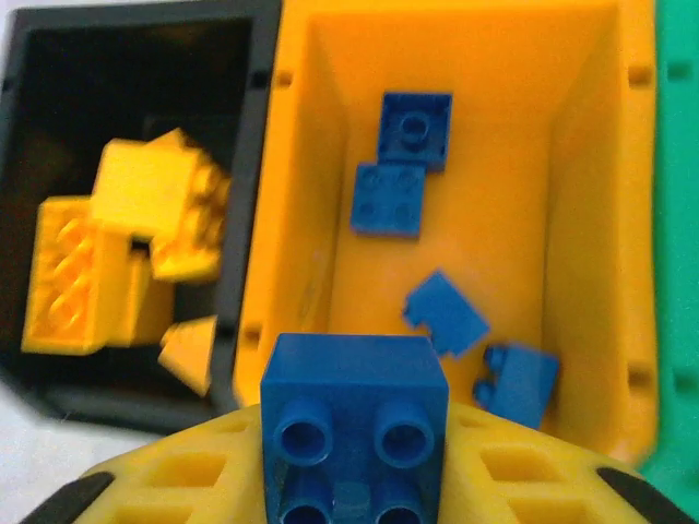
- Would shoving the yellow-orange bin at (537,206) rightward bring it closer to the middle of the picture?
- no
- If y coordinates were measured upward from the bottom edge of the photo, which of the small blue brick at (438,306) or the blue square brick at (389,190) would have the larger y?
- the blue square brick
- Would tapping the yellow-orange bin at (537,206) from the left move it closer to the middle of the image?
- no
